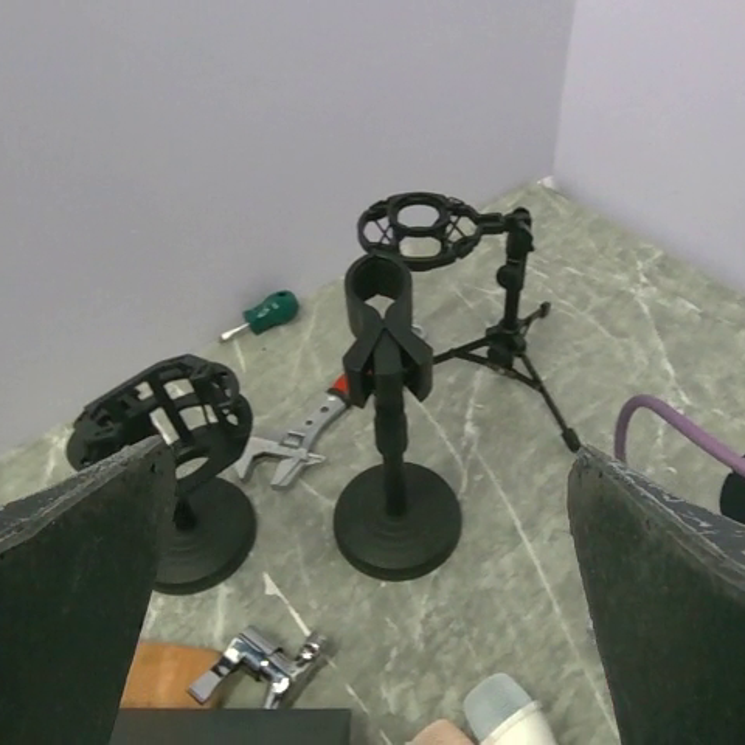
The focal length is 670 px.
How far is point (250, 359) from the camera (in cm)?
72.0
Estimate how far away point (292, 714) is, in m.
0.43
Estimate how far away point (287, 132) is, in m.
0.65
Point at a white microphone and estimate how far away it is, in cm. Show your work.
Location: (503, 713)
Edges: (464, 709), (539, 709)
Size in the image = 539 − 464 = 75 px
Actual size ≈ 4.9 cm
Depth = focal length × actual size ÷ size in the image = 670 × 4.9 ÷ 75 = 43.8 cm
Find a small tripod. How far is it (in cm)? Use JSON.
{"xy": [508, 337], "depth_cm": 63.4}
